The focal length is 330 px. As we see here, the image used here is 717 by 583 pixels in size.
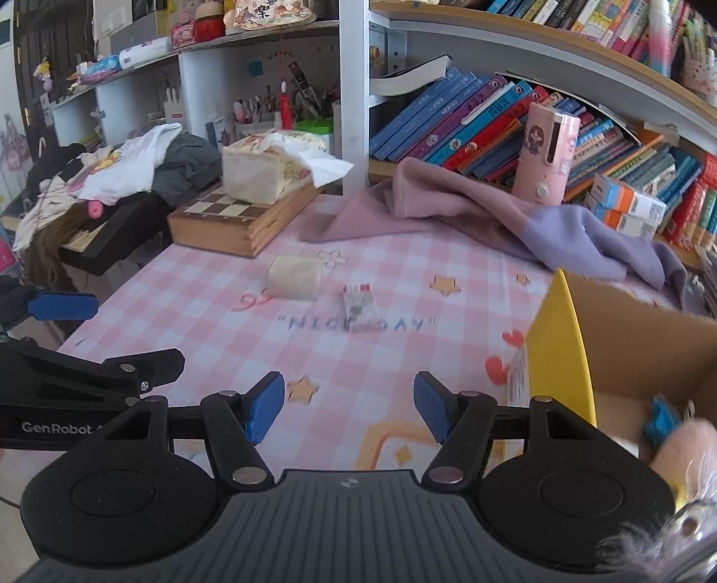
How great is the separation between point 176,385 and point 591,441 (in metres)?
0.304

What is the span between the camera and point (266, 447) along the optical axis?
0.759 feet

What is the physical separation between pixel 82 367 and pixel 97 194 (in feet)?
1.979

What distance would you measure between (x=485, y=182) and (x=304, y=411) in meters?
0.493

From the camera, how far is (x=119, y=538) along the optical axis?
0.033 meters

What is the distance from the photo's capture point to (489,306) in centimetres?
35.0

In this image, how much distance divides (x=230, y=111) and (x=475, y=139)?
609 mm

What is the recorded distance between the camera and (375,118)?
534 millimetres

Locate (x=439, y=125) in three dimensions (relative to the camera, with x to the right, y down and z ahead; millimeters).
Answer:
(160, -297, 506)

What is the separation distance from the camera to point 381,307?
0.348 meters

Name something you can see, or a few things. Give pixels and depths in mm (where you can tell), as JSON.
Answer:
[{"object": "pink plush", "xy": [686, 448]}, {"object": "yellow box", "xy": [559, 358], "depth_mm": 169}]

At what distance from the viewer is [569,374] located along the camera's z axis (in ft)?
0.492

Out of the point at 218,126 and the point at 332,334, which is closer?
the point at 332,334

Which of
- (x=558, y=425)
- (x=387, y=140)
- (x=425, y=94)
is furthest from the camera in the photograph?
(x=387, y=140)

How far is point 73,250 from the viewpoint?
0.450m

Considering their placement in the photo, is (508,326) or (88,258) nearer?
(508,326)

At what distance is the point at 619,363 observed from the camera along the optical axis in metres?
0.221

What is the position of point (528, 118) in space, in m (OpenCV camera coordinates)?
(0.298, -0.295, 0.433)
